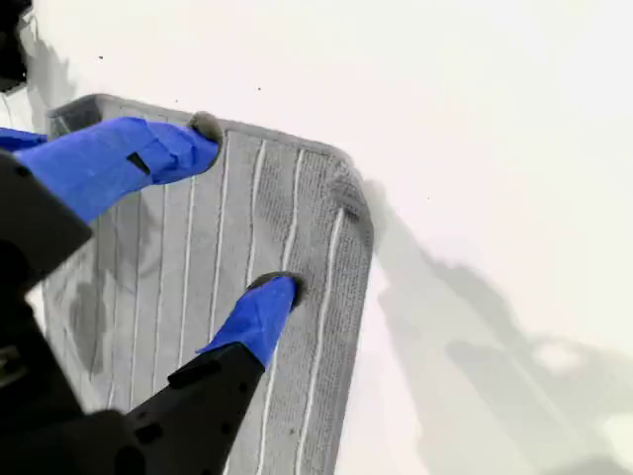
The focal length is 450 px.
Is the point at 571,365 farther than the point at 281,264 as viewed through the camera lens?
No

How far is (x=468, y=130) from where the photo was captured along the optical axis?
134 mm

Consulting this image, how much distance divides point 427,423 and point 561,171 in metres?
0.09

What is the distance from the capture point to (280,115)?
0.18m

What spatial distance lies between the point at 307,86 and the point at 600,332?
0.12 metres

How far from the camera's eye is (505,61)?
0.13 meters

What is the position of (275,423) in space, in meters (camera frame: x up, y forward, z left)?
(-0.082, 0.197, 0.020)

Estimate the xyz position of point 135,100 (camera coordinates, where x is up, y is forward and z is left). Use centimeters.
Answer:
(7.8, 25.8, 10.6)

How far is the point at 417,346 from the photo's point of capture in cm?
15.1

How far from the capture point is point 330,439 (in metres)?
0.18

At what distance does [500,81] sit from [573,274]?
58 millimetres

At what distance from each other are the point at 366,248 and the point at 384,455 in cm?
7.5

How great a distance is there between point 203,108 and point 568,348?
0.584 feet

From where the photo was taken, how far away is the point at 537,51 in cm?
12.2

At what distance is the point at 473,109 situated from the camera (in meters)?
0.13

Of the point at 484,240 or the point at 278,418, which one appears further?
the point at 278,418

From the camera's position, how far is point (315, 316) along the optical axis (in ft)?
0.57

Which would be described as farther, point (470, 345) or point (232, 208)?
point (232, 208)

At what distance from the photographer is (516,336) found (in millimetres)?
134

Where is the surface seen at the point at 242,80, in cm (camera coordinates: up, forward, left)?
(6.7, 19.2, 3.3)
